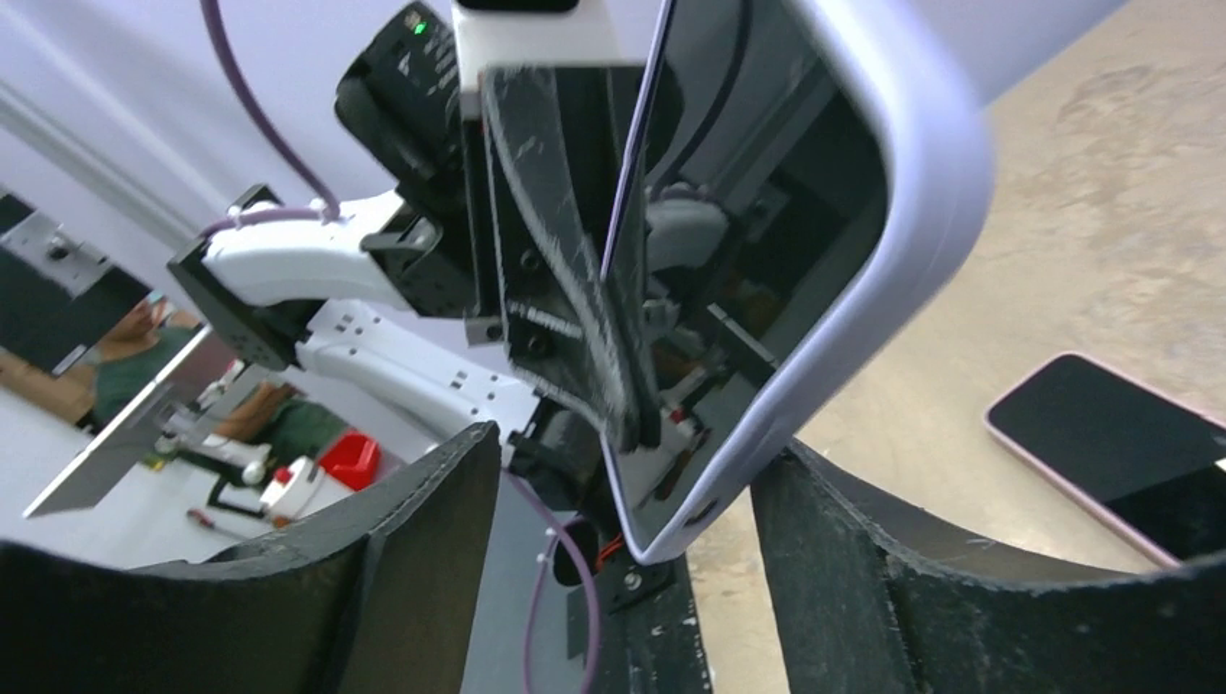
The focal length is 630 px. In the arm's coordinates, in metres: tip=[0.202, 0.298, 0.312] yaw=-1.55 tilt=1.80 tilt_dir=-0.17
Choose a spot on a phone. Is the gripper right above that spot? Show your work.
Phone: at (1129, 451)
Going straight down, the gripper lands at: (648, 497)
Error right in the image ~ 0.143 m
Error up in the image ~ 0.152 m
Image right, in the arm's axes = (cos(yaw), sin(yaw)) = (cos(-1.55), sin(-1.55)) = (0.021, -1.000)
Image up, in the arm's axes = (-sin(yaw), cos(yaw)) = (1.000, 0.021)
Move = error right * image right + error up * image up = 0.143 * (0.021, -1.000) + 0.152 * (1.000, 0.021) = (0.155, -0.140) m
New position = tip + move = (0.202, 0.298) + (0.155, -0.140) = (0.357, 0.158) m
Distance to move = sqrt(0.155**2 + (-0.140)**2) = 0.209 m
Lined up (within 0.02 m)? 0.209 >= 0.02, so no
